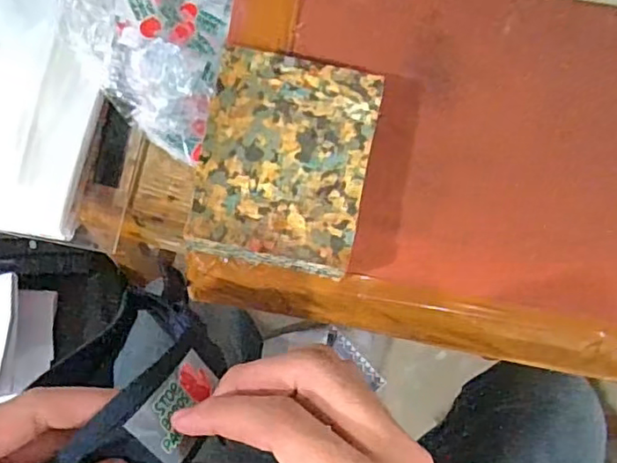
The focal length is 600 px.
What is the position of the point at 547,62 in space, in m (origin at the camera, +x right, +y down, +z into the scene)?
(0.177, -0.122, 0.476)

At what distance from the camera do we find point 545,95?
47.6cm

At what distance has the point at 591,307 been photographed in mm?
425

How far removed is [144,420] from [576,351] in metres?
0.316

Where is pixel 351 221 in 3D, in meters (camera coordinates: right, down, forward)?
(0.027, -0.005, 0.393)

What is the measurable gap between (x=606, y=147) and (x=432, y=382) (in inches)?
35.33

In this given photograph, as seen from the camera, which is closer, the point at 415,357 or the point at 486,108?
the point at 486,108

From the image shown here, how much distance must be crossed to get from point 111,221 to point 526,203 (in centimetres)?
34.6

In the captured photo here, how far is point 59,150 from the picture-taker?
525 mm

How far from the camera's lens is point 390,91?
1.498 feet

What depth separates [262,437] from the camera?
0.218m

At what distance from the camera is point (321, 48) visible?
466 millimetres

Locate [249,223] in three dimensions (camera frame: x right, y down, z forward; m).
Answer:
(-0.037, -0.004, 0.385)

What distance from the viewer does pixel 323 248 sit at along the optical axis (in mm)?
385

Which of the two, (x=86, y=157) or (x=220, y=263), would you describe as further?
(x=86, y=157)

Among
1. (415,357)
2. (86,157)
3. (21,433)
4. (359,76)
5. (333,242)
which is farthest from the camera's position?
(415,357)

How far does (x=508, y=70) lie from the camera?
470 mm

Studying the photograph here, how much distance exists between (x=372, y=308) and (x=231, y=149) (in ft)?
0.467

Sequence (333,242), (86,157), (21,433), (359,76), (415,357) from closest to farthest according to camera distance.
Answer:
1. (21,433)
2. (333,242)
3. (359,76)
4. (86,157)
5. (415,357)

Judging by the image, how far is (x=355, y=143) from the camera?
412mm

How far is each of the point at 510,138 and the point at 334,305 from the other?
0.182 m

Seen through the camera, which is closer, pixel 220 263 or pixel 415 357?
pixel 220 263

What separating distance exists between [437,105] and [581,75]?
4.60 inches
